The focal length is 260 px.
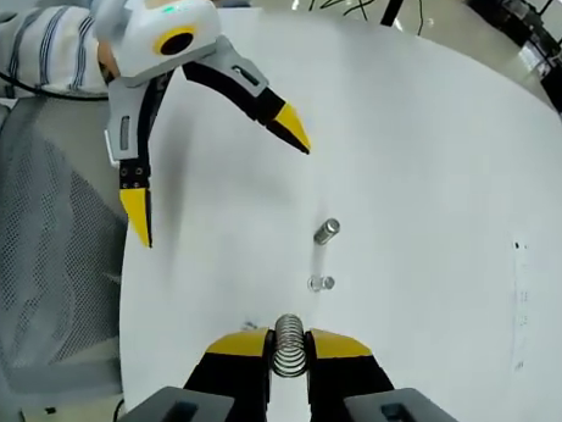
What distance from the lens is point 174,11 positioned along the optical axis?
0.343 feet

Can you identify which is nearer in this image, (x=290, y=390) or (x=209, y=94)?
(x=290, y=390)

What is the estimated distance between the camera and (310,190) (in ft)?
0.98

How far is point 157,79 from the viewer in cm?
16.7

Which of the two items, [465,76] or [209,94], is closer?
[209,94]

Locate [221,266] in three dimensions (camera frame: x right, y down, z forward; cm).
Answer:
(-6.4, 5.9, 26.6)

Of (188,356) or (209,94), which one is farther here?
(209,94)

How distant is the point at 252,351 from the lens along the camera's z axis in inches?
3.36

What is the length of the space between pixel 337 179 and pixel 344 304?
146mm

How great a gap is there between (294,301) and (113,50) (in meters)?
0.28

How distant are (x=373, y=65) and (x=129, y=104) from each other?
398 mm

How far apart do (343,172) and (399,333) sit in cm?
20.7

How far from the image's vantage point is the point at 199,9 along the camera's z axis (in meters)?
0.11

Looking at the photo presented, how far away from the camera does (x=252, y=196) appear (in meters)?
0.29

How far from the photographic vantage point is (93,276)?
0.824ft

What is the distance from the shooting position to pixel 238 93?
200 mm

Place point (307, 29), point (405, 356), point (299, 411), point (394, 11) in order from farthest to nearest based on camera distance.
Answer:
point (394, 11)
point (307, 29)
point (405, 356)
point (299, 411)

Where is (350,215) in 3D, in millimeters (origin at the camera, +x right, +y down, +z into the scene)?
(81, 5, 293)

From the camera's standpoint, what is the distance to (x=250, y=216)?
28.5 centimetres

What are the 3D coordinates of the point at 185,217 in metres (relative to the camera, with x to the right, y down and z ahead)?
(-0.108, 0.007, 0.280)

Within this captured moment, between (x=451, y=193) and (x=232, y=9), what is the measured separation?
1.797 ft

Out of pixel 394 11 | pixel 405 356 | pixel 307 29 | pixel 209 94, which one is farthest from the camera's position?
pixel 394 11

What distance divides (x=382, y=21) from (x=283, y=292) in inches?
29.55
